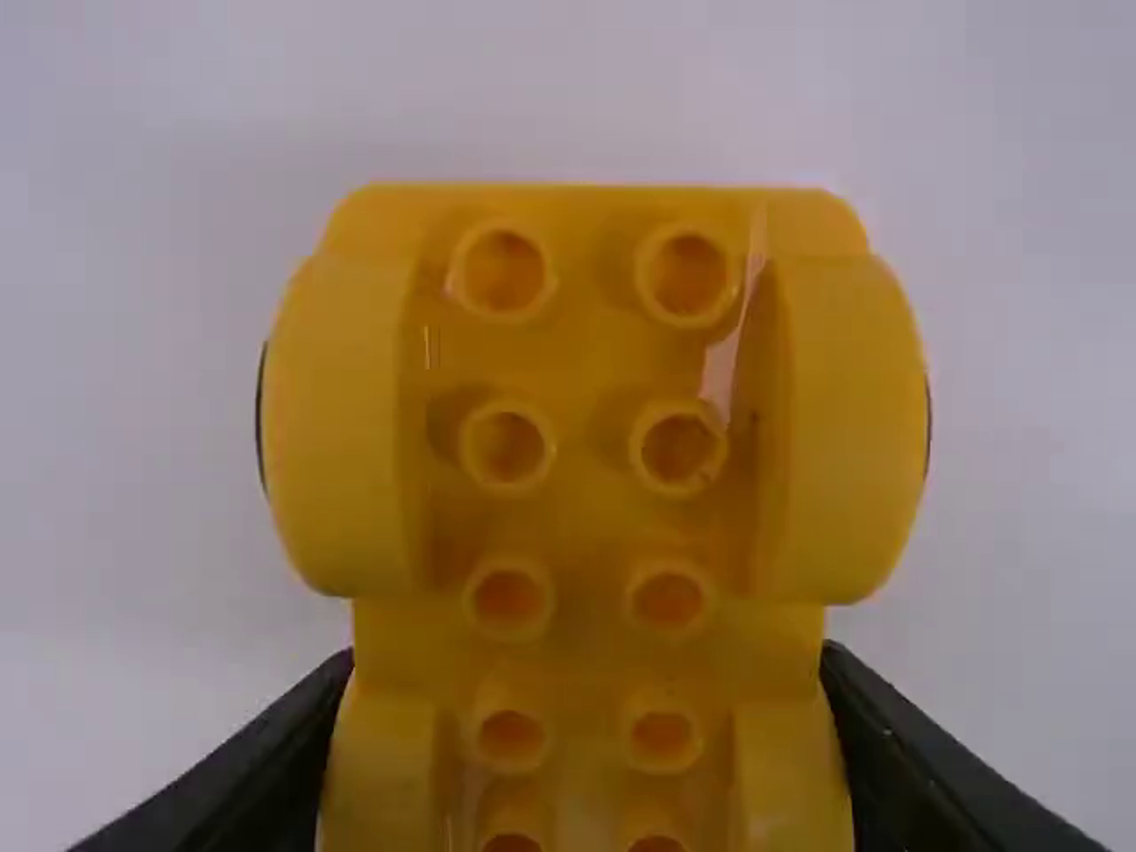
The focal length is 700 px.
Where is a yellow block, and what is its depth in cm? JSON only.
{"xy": [586, 462], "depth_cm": 7.0}
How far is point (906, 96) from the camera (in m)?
0.11
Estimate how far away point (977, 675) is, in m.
0.14
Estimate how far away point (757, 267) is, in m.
0.07
